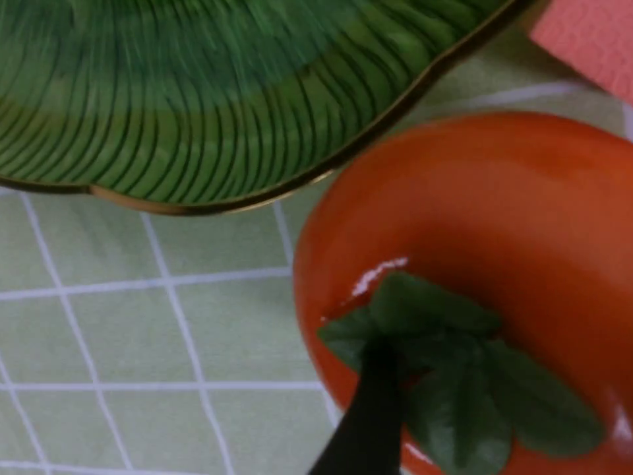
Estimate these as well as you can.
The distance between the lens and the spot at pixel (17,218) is 0.215 m.
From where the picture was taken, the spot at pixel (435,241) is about 0.103 m away.
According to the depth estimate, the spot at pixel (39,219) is 0.212 m from the camera.
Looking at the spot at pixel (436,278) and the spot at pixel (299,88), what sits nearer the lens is the spot at pixel (436,278).
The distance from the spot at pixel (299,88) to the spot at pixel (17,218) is 0.126 m.
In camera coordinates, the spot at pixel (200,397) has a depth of 0.211 m.
